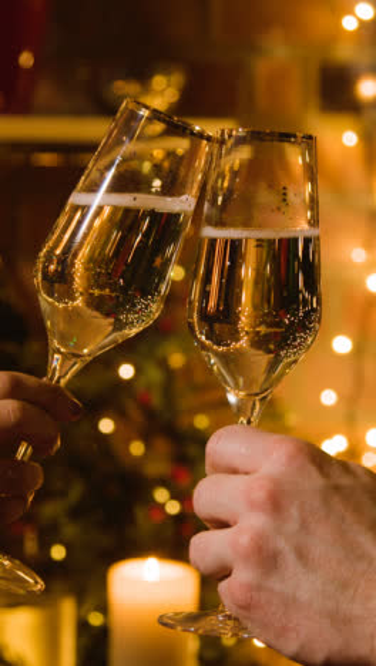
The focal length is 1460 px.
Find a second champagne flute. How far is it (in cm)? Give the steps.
Pixel: (254, 282)
Endpoints: (215, 632), (271, 133)
Size in pixels = √((271 − 215)² + (632 − 133)²) = 502 px
True size ≈ 22.5 cm
Depth = focal length × true size ÷ size in pixels = 1460 × 22.5 ÷ 502 = 65.4 cm
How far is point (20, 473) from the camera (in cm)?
71.0
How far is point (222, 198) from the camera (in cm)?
65.9
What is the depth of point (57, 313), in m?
0.690
